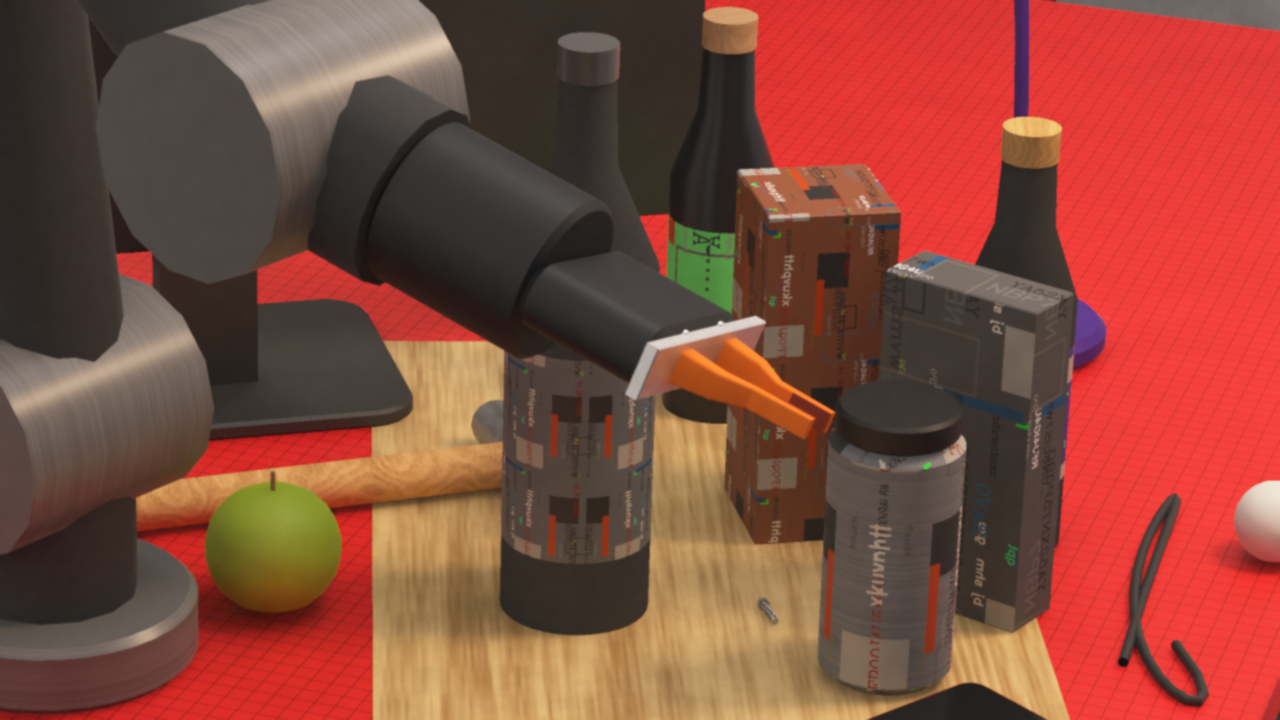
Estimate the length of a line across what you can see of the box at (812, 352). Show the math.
Real size: about 19.8 cm
Opposite edges: (804, 541), (820, 166)
Size in the image = sqrt((820 - 804)^2 + (541 - 166)^2) = 375 px
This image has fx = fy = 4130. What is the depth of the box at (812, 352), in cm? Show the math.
Distance = focal length * real size / size in the image = 4130 * 19.8 / 375 = 218.1 cm
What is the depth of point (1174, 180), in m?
2.71
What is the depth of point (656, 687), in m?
2.03
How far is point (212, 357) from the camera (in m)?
2.32
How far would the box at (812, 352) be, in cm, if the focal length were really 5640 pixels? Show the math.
Distance = focal length * real size / size in the image = 5640 * 19.8 / 375 = 297.8 cm
